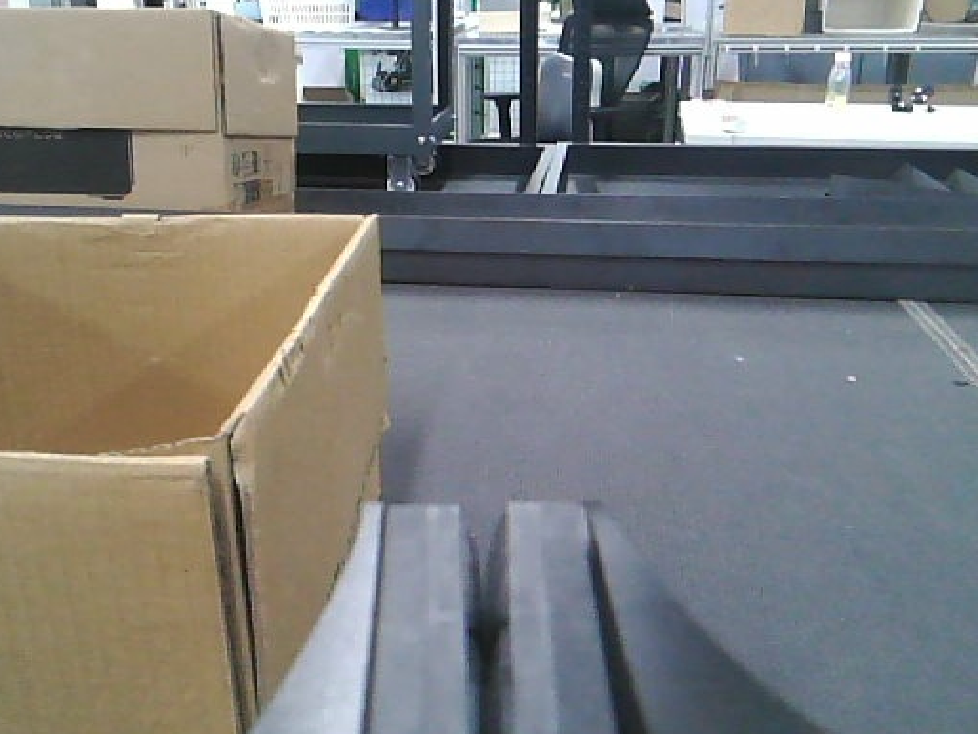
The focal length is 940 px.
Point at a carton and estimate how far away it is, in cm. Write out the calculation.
Location: (134, 109)
Endpoints: (81, 8), (81, 204)
Size in pixels = 204 − 8 = 196 px
True size ≈ 23.0 cm
Depth = focal length × true size ÷ size in pixels = 940 × 23.0 ÷ 196 = 110.3 cm
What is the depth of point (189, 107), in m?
1.074
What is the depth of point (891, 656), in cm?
49.1
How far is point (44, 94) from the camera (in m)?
1.091
